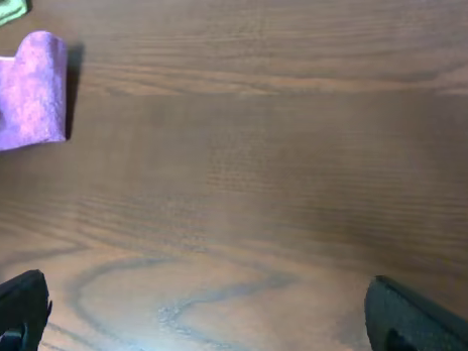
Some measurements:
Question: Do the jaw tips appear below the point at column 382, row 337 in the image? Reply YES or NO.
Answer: NO

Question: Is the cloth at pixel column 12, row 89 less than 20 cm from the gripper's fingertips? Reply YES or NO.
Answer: NO

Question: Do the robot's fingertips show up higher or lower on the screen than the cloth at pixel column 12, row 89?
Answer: lower

